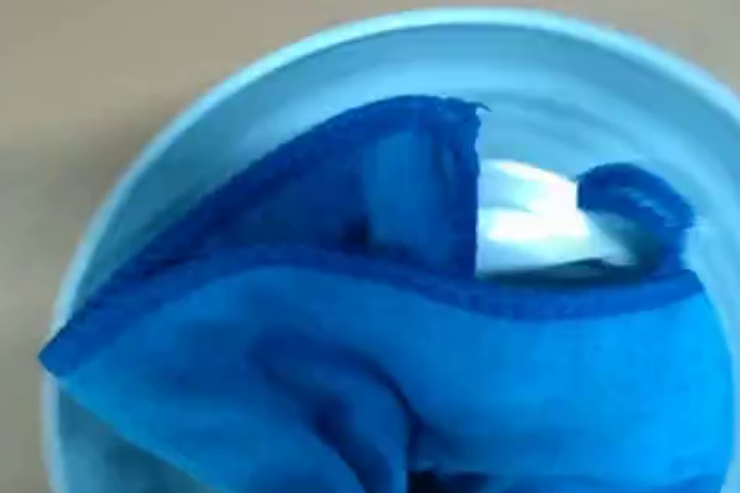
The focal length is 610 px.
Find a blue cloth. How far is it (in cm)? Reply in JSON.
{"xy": [306, 345], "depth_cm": 13.3}
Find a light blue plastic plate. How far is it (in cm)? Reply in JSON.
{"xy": [578, 96], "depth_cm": 13.9}
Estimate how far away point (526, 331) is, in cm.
13.5
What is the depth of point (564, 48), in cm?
13.0
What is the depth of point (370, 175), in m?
0.14
